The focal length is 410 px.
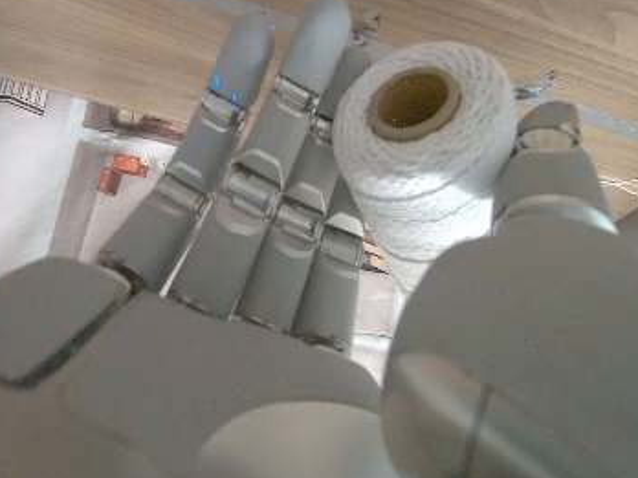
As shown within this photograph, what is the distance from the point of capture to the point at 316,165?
121 millimetres

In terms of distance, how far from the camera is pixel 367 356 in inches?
23.93

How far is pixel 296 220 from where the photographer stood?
0.12 m

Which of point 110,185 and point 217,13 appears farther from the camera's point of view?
point 110,185

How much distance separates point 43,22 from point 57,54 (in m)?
0.05

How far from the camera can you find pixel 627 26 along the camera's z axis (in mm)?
301

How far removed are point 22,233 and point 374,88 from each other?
1.840 ft

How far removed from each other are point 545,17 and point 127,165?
49.2cm

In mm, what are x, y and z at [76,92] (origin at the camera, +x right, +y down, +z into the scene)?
(-309, -172, 486)

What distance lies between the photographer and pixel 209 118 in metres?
0.12

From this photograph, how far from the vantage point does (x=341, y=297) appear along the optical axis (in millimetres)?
120

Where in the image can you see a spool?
[426, 141]

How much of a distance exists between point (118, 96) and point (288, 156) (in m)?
0.46

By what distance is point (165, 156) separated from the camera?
0.56 metres

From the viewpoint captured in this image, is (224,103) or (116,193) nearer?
(224,103)

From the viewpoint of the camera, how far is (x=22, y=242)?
1.635 ft

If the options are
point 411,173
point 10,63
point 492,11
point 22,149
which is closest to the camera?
point 411,173

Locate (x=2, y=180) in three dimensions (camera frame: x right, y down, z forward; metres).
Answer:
(-0.407, -0.070, 0.486)
